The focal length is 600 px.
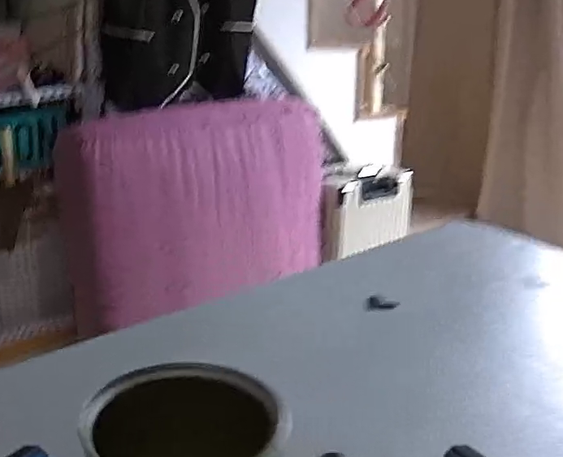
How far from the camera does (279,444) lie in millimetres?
185

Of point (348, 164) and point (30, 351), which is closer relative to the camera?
point (30, 351)

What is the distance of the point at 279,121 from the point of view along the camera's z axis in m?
1.484

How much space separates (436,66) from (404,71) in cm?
15.4

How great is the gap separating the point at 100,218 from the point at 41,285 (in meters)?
0.246

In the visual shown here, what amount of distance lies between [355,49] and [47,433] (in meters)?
1.739

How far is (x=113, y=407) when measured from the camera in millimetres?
207

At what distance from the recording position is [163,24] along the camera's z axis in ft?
4.276

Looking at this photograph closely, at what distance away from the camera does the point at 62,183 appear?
1204 millimetres

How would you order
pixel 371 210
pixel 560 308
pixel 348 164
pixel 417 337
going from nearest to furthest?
pixel 417 337 < pixel 560 308 < pixel 371 210 < pixel 348 164

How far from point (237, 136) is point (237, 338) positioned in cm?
103.0

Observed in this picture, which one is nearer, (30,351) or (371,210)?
(30,351)

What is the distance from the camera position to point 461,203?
2.638m

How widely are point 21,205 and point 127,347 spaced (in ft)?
3.042

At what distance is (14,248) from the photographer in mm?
1212

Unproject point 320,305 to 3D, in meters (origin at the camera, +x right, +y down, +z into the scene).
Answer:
(0.030, 0.058, 0.457)

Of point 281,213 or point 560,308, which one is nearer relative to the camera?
point 560,308

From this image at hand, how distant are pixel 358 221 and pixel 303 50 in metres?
0.510

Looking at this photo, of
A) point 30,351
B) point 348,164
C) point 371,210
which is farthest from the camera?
point 348,164

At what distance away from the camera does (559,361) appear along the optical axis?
0.388 meters

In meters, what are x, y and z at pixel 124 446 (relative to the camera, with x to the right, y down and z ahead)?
(-0.059, 0.082, 0.213)

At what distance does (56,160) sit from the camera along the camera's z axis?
1.212 m

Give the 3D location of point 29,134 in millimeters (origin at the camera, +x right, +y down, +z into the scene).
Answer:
(-542, -215, 1233)
